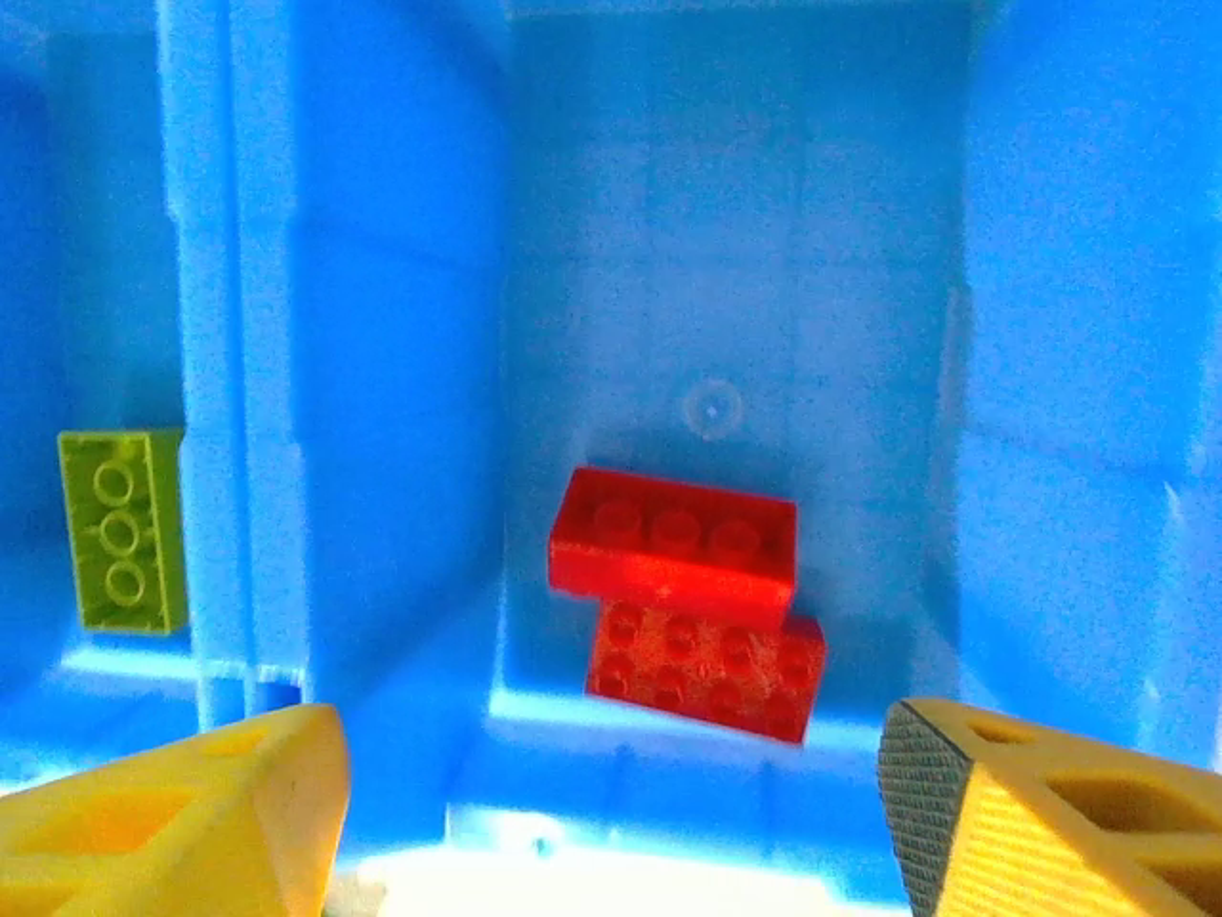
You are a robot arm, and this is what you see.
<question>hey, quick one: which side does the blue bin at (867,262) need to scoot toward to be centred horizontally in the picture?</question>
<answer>left</answer>
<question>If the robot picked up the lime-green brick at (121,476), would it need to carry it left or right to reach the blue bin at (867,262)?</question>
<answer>right</answer>
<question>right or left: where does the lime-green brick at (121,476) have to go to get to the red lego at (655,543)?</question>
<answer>right</answer>
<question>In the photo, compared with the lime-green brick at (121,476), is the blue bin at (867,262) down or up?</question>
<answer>up</answer>
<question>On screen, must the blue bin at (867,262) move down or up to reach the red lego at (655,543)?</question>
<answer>down</answer>
